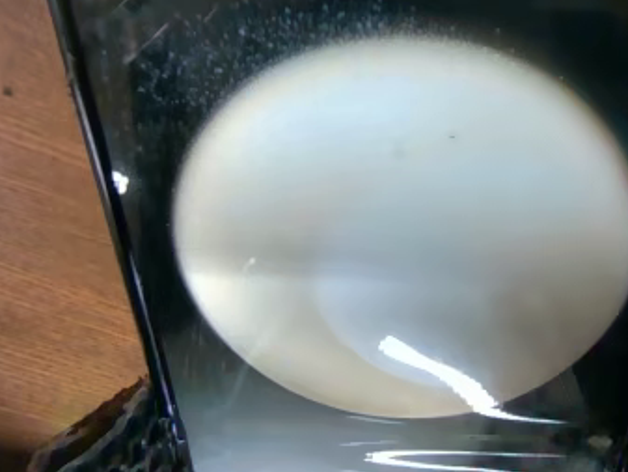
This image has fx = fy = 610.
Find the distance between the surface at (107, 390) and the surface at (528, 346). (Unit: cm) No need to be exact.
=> About 24 centimetres, straight-line.
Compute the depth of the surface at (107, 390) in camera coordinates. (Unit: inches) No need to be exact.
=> 11 inches or so.
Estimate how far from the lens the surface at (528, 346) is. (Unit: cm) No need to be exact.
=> I'd estimate 8 centimetres.
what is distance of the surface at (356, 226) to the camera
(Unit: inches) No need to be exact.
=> Approximately 3 inches.
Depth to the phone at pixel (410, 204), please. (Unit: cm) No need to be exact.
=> It's about 7 centimetres away.
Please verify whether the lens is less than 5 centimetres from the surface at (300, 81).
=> No.
